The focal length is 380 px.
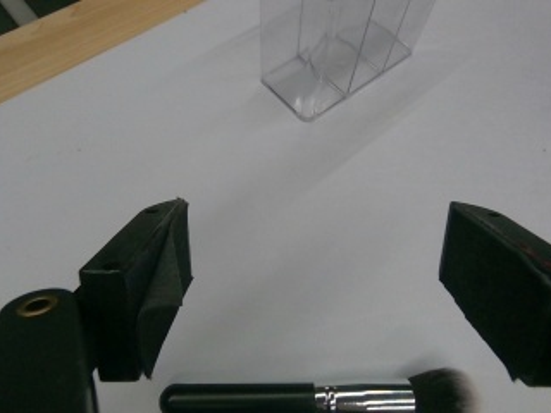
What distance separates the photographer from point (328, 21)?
0.690 feet

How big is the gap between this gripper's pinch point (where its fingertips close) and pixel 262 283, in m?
0.126

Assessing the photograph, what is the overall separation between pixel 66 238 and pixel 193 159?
97mm

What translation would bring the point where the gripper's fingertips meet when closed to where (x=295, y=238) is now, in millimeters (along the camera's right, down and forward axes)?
(2, 13, 132)

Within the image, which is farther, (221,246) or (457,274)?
(221,246)

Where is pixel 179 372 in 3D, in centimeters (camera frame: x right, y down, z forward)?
(-5.3, 9.2, 20.7)

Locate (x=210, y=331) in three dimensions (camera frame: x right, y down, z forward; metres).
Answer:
(-0.038, 0.073, 0.217)

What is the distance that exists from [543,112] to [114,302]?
0.354 meters

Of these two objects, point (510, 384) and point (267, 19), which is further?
point (267, 19)

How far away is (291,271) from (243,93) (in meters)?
0.148

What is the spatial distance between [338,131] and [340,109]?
22 millimetres

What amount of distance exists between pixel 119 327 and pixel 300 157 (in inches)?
8.57

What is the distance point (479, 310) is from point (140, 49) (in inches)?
12.67

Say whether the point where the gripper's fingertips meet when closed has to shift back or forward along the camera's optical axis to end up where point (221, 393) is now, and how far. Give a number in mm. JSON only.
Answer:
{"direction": "forward", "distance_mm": 78}

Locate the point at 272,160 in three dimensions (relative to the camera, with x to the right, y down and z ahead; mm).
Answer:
(-2, -33, 271)

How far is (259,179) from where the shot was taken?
0.263 meters

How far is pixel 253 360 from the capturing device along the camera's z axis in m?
0.211

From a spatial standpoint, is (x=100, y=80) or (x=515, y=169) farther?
(x=100, y=80)

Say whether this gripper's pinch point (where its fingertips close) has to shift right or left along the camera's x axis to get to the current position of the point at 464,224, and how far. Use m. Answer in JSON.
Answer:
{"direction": "right", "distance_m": 0.034}

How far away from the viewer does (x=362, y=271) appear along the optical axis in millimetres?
237

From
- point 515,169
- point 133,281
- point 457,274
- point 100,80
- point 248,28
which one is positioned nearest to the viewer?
point 133,281

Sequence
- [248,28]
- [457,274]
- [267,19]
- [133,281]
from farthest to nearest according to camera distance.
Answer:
[248,28] > [267,19] > [457,274] > [133,281]

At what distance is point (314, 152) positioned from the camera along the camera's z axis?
27.5cm

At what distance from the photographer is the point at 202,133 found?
0.279 metres

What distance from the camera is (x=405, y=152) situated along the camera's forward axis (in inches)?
10.95

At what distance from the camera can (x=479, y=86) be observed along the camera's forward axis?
31.0 centimetres

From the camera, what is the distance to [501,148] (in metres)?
0.283
